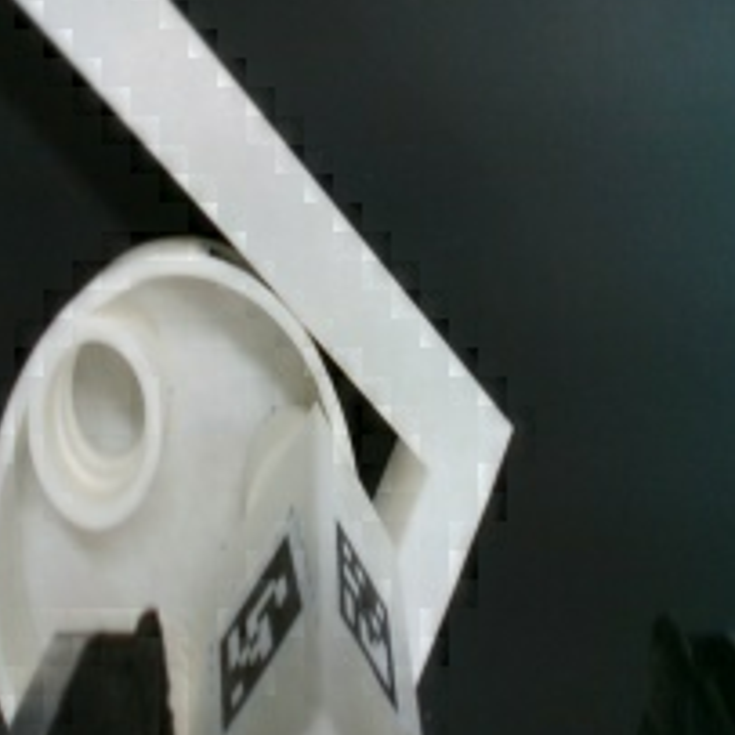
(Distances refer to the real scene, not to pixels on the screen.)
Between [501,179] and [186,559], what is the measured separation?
12.6cm

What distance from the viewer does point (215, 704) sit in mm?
113

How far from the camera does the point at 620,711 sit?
0.766 ft

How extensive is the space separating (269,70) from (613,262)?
0.128m

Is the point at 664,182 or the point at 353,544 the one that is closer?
the point at 353,544

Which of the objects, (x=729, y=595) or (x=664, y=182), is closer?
(x=664, y=182)

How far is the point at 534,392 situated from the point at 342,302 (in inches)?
3.36

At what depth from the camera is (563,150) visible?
7.87 inches

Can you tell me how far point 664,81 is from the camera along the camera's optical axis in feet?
0.672

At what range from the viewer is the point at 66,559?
0.562 feet

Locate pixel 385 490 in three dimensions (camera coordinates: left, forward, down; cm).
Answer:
(-0.6, 19.0, 2.3)

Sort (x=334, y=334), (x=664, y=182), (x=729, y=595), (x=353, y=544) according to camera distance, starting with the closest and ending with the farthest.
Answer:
(x=353, y=544), (x=334, y=334), (x=664, y=182), (x=729, y=595)

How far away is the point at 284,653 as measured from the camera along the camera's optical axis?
4.15 inches

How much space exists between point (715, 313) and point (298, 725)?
19.7 centimetres

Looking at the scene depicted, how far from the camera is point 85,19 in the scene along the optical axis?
13.8 cm

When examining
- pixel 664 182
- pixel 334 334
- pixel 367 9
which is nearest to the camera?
pixel 334 334

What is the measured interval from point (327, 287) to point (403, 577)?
0.182 feet

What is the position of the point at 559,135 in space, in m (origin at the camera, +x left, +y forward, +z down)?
(-0.067, 0.199, -0.045)

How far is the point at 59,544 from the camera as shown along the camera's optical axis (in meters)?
0.170

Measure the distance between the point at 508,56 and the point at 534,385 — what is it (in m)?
0.066

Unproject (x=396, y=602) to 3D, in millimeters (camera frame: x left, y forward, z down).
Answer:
(-7, 144, 33)

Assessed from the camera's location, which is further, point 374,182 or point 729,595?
point 729,595

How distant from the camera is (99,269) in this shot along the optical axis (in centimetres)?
17.4
